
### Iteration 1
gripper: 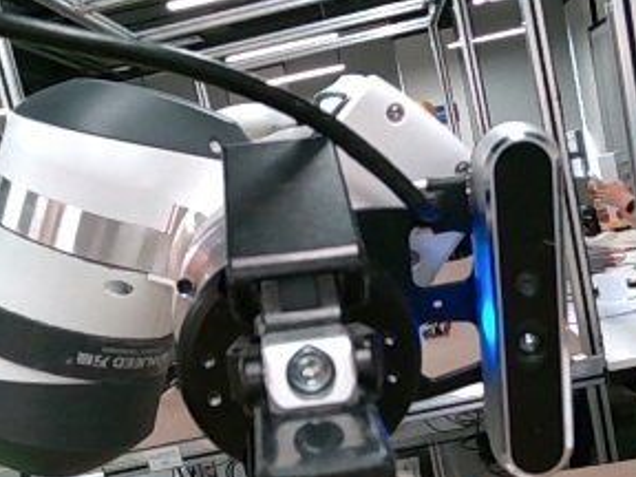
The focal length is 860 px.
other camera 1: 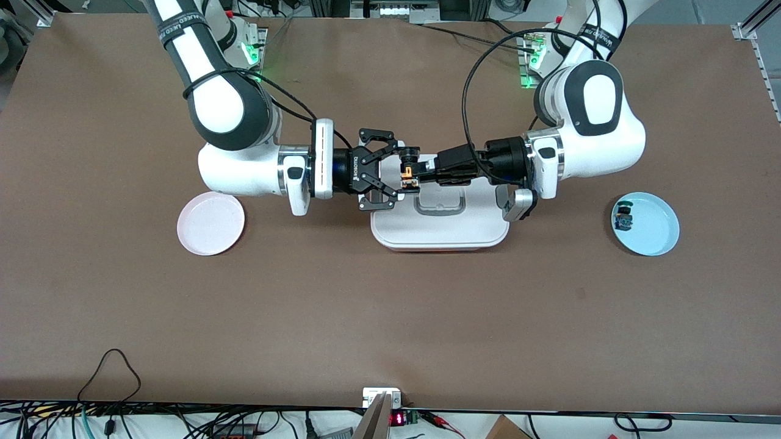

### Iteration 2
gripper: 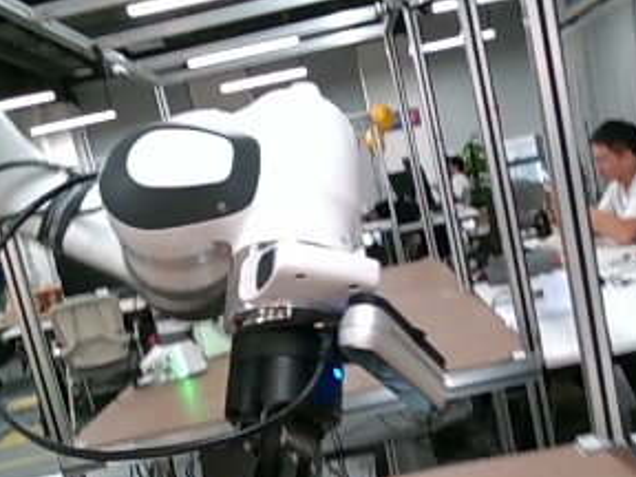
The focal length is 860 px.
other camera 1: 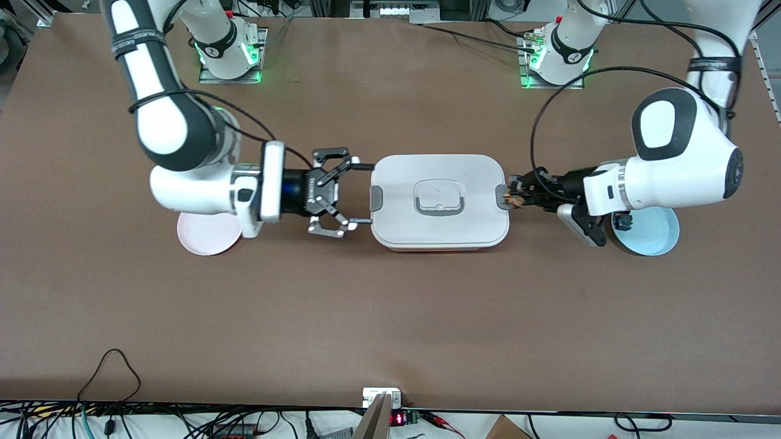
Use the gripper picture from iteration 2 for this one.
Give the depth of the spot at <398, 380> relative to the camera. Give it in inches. 21.8
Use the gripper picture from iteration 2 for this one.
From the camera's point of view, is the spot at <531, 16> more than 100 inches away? no
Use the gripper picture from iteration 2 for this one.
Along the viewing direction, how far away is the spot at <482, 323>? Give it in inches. 99.1
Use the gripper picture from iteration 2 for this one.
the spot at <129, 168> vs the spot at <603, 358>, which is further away spot at <603, 358>
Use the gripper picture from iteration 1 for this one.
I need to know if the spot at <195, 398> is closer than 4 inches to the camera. no
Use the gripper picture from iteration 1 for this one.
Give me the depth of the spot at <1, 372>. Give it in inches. 12.1
